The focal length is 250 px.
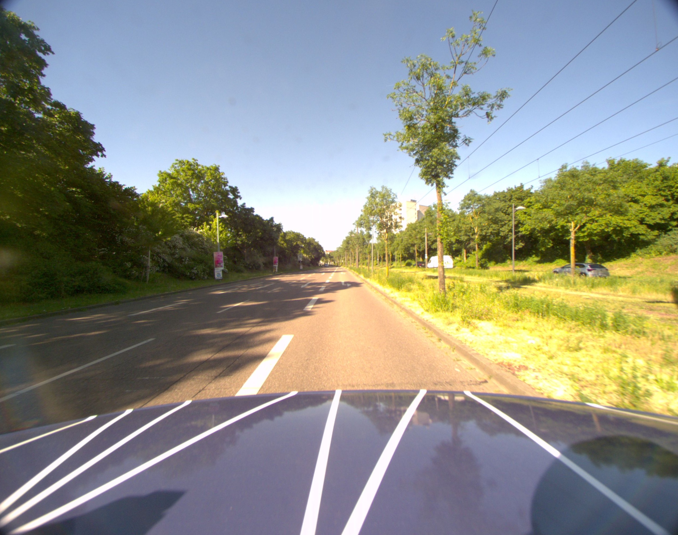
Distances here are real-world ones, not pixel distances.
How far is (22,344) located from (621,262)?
136ft

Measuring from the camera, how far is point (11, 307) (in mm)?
9779

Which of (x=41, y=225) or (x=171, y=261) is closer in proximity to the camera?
(x=41, y=225)

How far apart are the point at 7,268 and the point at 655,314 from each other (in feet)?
73.4

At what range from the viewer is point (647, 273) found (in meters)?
21.7

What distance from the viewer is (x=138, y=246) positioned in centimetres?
1940

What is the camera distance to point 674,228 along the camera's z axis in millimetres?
26918

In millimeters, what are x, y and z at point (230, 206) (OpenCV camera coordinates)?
(-14278, -7959, 32811)

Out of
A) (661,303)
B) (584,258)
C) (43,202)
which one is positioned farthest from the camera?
(584,258)

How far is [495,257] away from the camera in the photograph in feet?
150

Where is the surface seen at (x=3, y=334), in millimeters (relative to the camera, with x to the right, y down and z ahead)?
(-9494, 1882, 7090)

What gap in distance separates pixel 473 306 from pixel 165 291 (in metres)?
16.4

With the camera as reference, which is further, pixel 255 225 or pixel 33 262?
pixel 255 225

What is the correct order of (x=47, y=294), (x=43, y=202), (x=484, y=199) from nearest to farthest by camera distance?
(x=43, y=202), (x=47, y=294), (x=484, y=199)

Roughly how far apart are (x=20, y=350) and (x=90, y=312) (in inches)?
222

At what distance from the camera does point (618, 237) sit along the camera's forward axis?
2420 cm

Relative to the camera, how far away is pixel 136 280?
1756 cm

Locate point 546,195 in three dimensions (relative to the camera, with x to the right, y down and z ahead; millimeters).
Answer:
(13551, -4692, 16276)

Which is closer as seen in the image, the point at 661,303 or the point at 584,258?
the point at 661,303

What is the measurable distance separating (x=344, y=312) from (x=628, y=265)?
3250 cm

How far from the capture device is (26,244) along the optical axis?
38.7 feet

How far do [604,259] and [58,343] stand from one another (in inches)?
1659

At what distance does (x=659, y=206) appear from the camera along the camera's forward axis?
2376 centimetres
